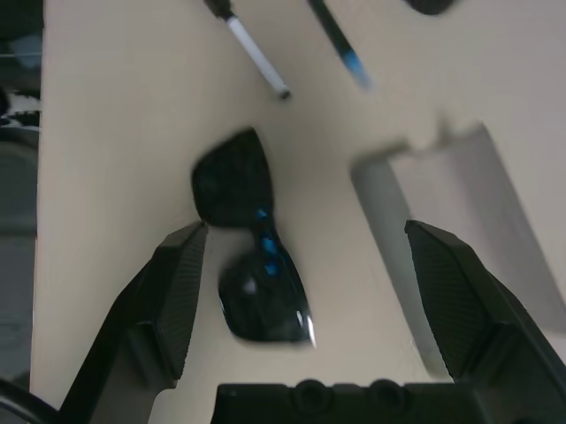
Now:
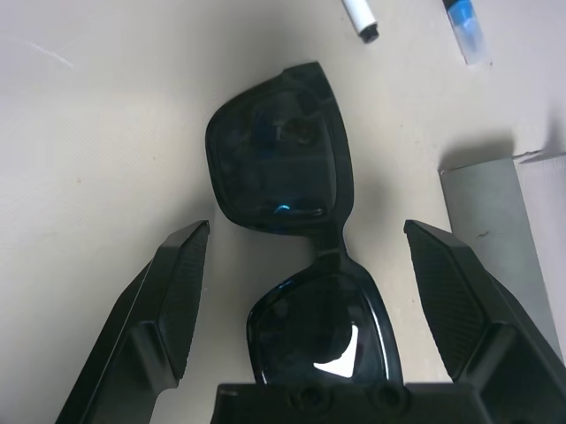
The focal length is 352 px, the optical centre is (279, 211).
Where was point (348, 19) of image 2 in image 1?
[269, 89]
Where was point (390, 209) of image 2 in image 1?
[316, 208]
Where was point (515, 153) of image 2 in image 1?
[408, 150]
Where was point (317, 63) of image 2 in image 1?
[250, 124]
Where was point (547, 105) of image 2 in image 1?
[431, 110]
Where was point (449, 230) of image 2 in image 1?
[362, 214]
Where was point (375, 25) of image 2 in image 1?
[287, 88]
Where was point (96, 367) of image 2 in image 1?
on the gripper
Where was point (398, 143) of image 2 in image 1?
[316, 163]
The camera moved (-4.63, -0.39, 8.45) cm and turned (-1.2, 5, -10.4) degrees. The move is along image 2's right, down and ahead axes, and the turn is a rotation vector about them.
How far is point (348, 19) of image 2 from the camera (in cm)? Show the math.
Match in image 1: (269, 89)
Lens distortion: small
With the camera's turn undone = (269, 89) rotated by (1.2, -5, 10.4) degrees = (261, 78)
Shift in x = 261 - 348 = -87 px
Pixels from centre = 261 - 279 = -18 px
Depth = (focal length * move right - pixels from centre * move ahead) / shift = (352 * (-4.63) - (-18) * 8.45) / (-87) = (-1629.76 - (-152.1)) / (-87) = -1477.66 / (-87) = 17.0 cm
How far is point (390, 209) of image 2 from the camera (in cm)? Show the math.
Match in image 1: (316, 208)
Lens distortion: small
With the camera's turn undone = (316, 208) rotated by (1.2, -5, 10.4) degrees = (286, 205)
Shift in x = 286 - 390 = -104 px
Pixels from centre = 286 - 279 = 7 px
Depth = (focal length * move right - pixels from centre * move ahead) / shift = (352 * (-4.63) - 7 * 8.45) / (-104) = (-1629.76 - 59.15) / (-104) = -1688.91 / (-104) = 16.2 cm
